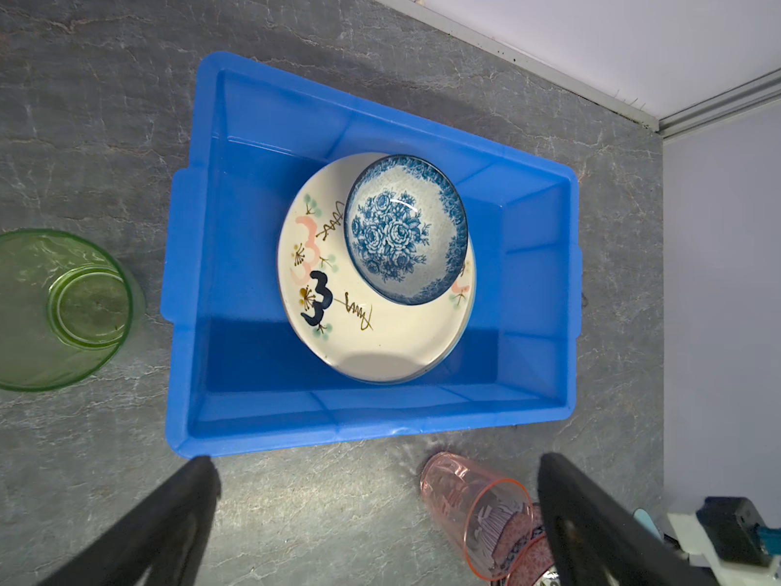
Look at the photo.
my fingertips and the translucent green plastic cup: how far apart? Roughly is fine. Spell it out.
twenty-nine centimetres
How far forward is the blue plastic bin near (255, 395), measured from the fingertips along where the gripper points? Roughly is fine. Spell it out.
sixteen centimetres
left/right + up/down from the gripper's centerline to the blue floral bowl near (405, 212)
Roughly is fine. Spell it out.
four centimetres to the right / one centimetre up
